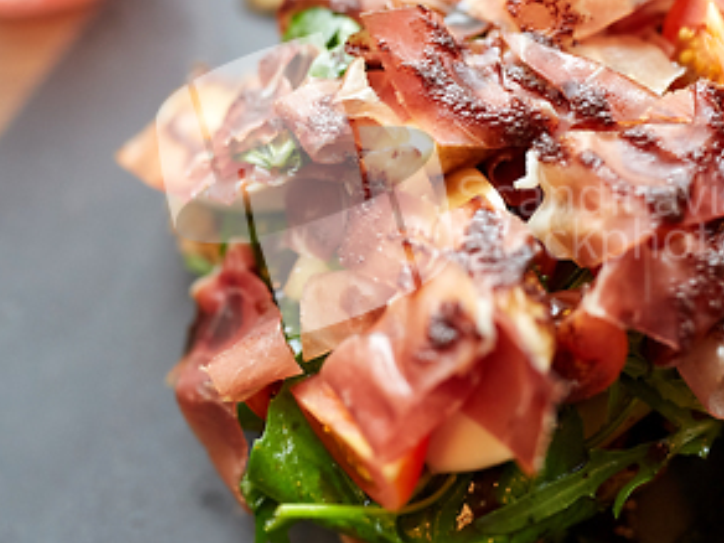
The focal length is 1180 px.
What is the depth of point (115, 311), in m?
0.30
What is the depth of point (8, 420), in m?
0.29
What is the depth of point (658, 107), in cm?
22.8
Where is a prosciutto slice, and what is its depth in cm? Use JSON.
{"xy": [229, 338], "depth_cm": 25.8}
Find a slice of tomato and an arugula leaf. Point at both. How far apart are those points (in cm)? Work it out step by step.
Slice of tomato: at (358, 450), depth ≈ 21.7 cm
Arugula leaf: at (313, 492), depth ≈ 23.5 cm
Difference in the image plane ≈ 1.6 cm
Depth difference = 23.5 − 21.7 = 1.8 cm
Distance = √(difference in the image plane² + depth difference²) = √(1.6² + 1.8²) = 2.4 cm
